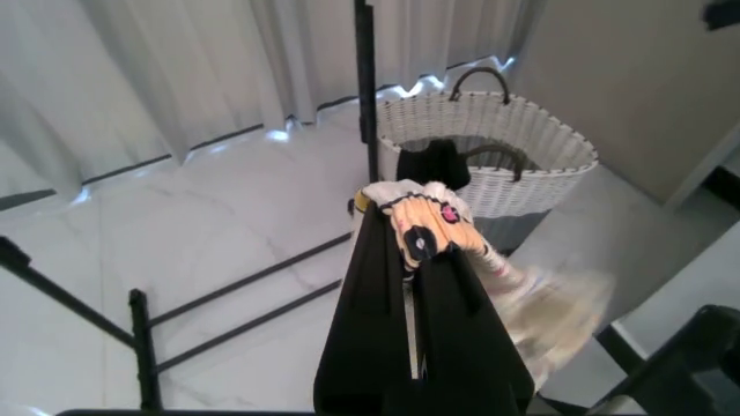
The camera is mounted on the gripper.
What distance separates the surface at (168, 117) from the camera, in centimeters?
Somewhere near 137.7 cm.

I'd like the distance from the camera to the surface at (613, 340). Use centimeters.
The depth is 94.3 cm.

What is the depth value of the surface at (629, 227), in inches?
48.3 in from the camera.

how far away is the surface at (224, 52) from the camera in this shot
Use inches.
Approximately 52.3 in.

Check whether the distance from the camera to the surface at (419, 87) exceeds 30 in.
yes

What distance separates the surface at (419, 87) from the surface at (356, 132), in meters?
About 0.423 m.

